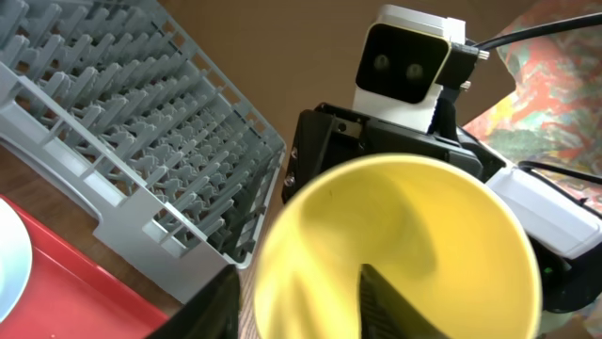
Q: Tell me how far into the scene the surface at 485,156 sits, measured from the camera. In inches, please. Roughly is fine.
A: 11 in
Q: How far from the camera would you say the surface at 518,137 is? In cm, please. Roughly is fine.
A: 169 cm
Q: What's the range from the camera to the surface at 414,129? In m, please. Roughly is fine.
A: 0.19 m
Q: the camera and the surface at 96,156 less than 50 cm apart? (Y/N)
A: Y
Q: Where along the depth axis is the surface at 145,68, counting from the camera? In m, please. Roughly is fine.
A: 0.52 m
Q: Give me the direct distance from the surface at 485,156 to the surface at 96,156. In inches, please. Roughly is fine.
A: 16 in
